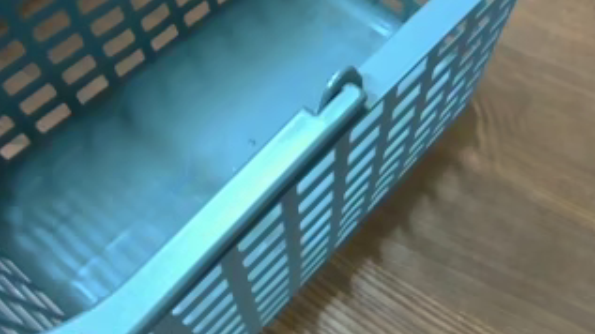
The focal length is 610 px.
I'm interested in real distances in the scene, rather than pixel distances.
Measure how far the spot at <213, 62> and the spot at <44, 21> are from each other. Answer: roughly 14.1 cm
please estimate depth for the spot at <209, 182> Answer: roughly 49.8 cm
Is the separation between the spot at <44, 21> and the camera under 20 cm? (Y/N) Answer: N
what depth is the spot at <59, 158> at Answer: roughly 51.4 cm
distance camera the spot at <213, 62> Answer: roughly 55.3 cm
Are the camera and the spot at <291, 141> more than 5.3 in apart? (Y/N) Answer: Y
